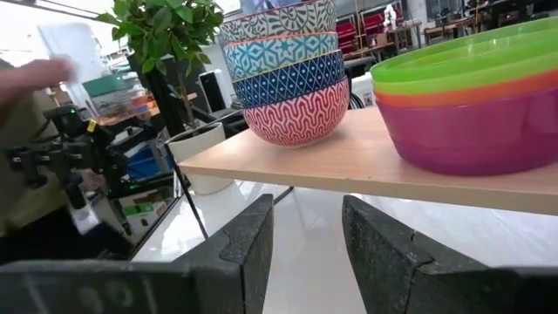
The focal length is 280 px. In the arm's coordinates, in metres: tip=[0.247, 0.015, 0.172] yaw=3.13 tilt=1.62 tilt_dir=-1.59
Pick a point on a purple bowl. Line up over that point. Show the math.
Purple bowl: at (476, 131)
Where the gripper would land: below the image
Offset right in the image ≈ 0.100 m
Offset up in the image ≈ 0.056 m
Image right, in the arm's axes = (cos(yaw), sin(yaw)) = (cos(3.13), sin(3.13)) = (-1.000, 0.012)
Image up, in the arm's axes = (-sin(yaw), cos(yaw)) = (-0.012, -1.000)
Move = offset right × image right + offset up × image up = 0.100 × (-1.000, 0.012) + 0.056 × (-0.012, -1.000) = (-0.101, -0.055) m
Goal = tip + move = (0.247, 0.015) + (-0.101, -0.055) = (0.146, -0.040) m
Distance to move = √((-0.101)² + (-0.055)²) = 0.115 m
Lined up before moving (within 0.02 m)? 0.115 ≥ 0.02, so no
